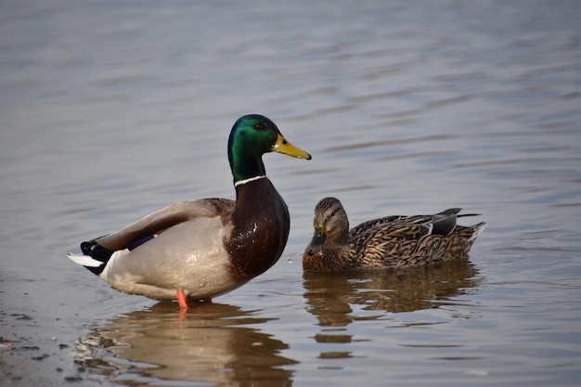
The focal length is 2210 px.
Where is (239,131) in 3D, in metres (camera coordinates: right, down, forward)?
(-0.32, -0.39, 14.01)

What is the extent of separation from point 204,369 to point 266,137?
3049mm

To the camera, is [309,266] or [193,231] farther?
[309,266]

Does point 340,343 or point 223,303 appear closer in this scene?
point 340,343

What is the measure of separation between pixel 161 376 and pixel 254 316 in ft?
7.86

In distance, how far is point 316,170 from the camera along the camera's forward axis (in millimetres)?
20375

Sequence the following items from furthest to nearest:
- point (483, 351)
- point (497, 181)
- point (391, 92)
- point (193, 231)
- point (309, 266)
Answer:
point (391, 92)
point (497, 181)
point (309, 266)
point (193, 231)
point (483, 351)

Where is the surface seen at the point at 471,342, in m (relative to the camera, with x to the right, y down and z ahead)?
(0.95, 0.79, 11.63)

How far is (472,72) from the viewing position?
2694 cm

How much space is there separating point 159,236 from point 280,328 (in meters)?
1.35

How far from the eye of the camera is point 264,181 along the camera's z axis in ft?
45.4

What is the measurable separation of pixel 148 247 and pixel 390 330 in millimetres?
2047

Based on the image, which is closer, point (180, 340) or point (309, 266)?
point (180, 340)

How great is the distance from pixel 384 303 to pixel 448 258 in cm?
267

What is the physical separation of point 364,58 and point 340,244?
13181 millimetres

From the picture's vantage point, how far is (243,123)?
14.0 m

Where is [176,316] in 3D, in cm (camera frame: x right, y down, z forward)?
(-71, 76, 1379)

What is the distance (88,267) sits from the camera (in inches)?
564

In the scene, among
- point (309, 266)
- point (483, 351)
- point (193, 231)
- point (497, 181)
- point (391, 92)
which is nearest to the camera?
point (483, 351)

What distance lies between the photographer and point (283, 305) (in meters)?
13.9

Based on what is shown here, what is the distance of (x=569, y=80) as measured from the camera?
25422 millimetres

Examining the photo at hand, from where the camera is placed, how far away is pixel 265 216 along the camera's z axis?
13430mm

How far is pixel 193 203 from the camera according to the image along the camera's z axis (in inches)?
543
